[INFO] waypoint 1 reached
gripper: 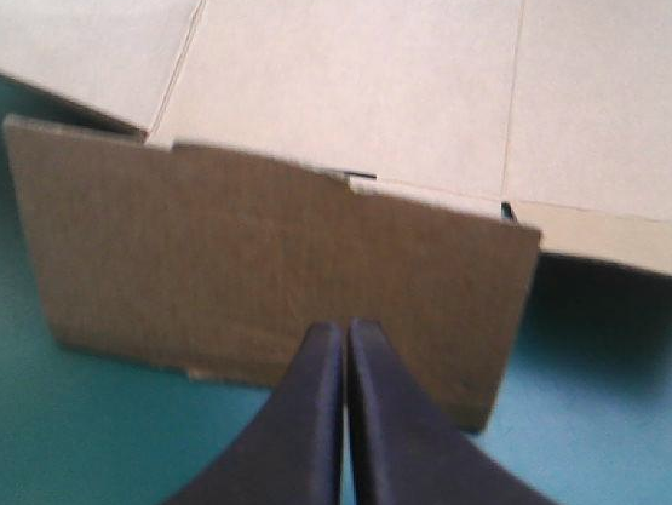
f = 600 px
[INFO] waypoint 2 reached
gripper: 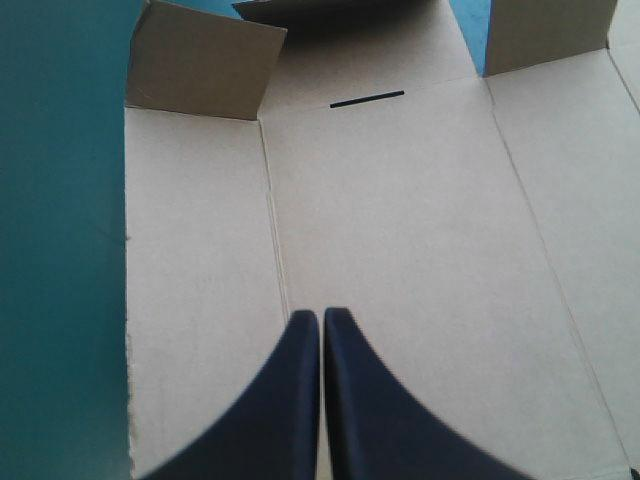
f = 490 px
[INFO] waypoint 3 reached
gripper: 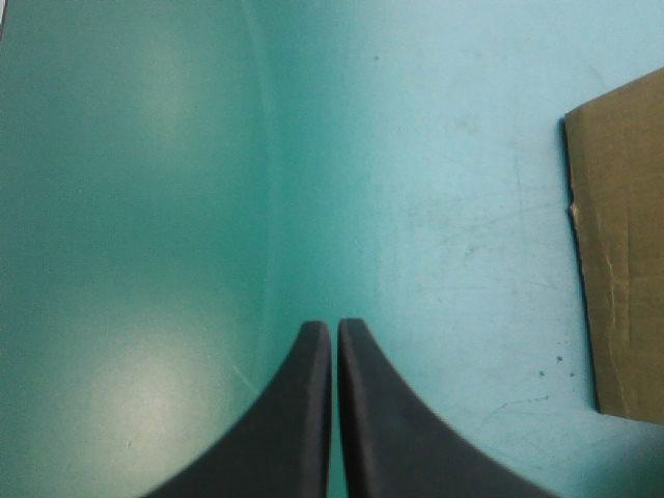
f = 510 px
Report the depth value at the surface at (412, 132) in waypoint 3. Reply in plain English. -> Looking through the camera, the surface at (412, 132) in waypoint 3 is about 327 millimeters away.
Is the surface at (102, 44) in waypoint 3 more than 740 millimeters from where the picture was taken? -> Nope.
